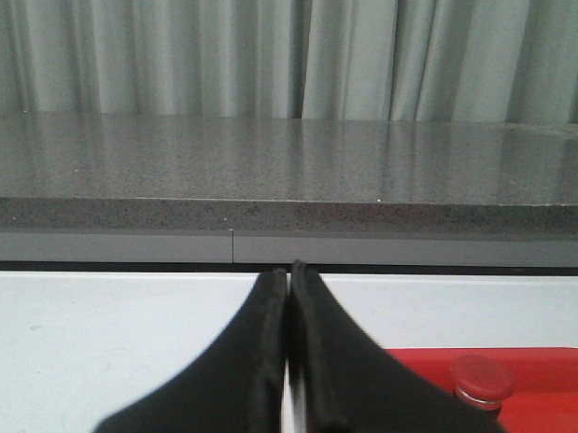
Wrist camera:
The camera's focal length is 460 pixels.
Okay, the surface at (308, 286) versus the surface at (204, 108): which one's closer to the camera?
The surface at (308, 286).

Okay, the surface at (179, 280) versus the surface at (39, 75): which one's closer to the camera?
The surface at (179, 280).

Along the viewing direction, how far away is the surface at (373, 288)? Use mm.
549 millimeters.

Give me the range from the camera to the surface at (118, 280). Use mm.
554 millimeters.

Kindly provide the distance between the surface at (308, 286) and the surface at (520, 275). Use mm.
566 millimeters.

